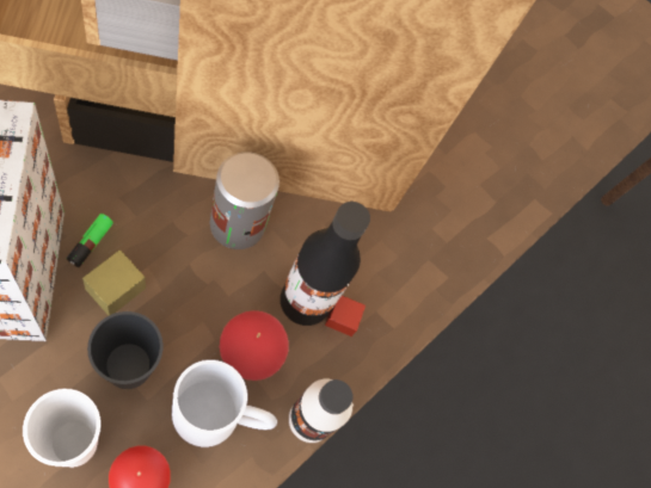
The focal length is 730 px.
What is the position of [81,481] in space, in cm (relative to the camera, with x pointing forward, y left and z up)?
(72.4, 24.5, -23.9)

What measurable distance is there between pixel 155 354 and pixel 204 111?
257 millimetres

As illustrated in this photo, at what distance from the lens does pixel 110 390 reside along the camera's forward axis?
763 millimetres

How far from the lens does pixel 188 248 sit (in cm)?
84.4

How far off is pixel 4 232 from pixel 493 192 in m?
0.616

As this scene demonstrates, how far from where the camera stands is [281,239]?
873 mm

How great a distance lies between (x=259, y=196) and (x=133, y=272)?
164 millimetres

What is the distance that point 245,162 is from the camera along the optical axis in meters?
0.765

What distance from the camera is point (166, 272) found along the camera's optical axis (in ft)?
2.714

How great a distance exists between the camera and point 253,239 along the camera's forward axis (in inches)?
32.96

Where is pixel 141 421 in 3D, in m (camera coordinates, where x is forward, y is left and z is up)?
(0.758, 0.193, -0.186)

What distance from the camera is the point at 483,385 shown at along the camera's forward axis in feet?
5.354

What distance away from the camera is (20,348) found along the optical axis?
2.493 ft

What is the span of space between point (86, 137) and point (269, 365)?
1.144 feet
